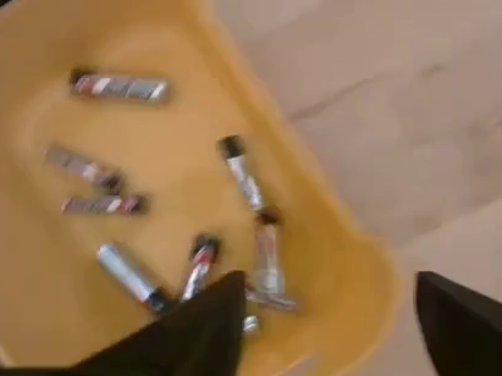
Relative to the gripper's fingertips, the more distant of the small dark battery at 93,84 and the yellow bin at 6,252 is the small dark battery.
Best lateral move for the gripper to line up with the small copper-topped battery at 104,176: left.
the on-screen vertical direction for getting the small copper-topped battery at 104,176 to the yellow bin at 6,252 is down
